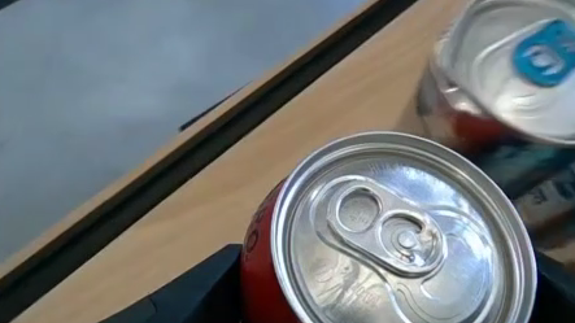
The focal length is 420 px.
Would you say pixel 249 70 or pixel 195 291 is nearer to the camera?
pixel 195 291

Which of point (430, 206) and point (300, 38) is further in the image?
point (300, 38)

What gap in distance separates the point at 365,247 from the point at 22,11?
63.94 inches

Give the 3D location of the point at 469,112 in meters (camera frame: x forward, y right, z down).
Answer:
(0.108, 0.048, -0.013)

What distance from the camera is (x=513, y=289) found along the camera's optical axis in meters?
0.08

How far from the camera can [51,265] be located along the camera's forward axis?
0.23m

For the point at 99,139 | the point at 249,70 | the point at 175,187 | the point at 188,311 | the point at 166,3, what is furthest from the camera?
the point at 166,3

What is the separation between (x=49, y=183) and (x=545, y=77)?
1231mm

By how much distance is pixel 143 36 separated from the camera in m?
1.38

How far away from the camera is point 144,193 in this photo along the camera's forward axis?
9.77 inches

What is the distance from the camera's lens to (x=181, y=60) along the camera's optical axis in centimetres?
135.0

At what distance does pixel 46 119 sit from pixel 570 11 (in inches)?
52.45

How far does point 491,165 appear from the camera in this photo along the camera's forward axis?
11.4cm

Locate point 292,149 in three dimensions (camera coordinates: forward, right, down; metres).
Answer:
(0.241, 0.003, -0.006)

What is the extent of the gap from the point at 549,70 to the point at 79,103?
132.8 centimetres

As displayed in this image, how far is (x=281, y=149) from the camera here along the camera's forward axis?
0.24 meters

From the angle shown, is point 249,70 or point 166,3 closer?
point 249,70

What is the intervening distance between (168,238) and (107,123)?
1.11 m

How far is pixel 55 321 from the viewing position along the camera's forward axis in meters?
0.20

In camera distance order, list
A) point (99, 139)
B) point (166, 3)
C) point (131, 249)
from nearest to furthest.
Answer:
point (131, 249), point (99, 139), point (166, 3)

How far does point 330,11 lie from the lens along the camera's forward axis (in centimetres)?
147.4

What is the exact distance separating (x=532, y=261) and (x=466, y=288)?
0.047ft

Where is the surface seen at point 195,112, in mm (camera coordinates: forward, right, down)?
(1263, -266, -142)
